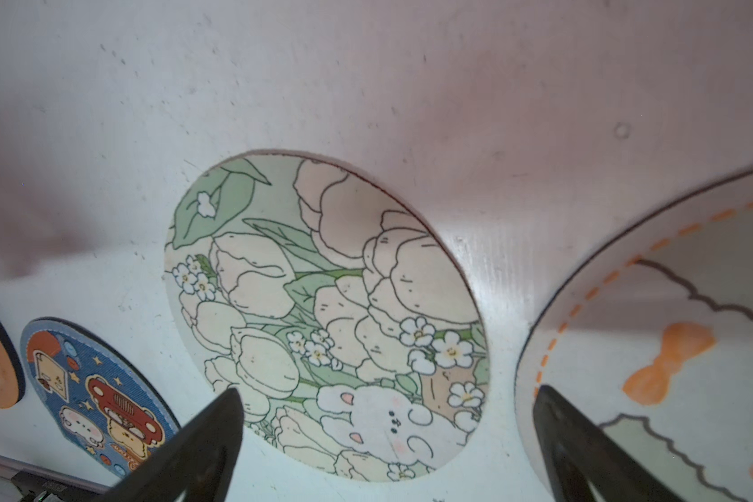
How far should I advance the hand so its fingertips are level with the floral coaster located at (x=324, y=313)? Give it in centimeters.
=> 5.3
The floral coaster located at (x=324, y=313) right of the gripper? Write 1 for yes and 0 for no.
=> 0
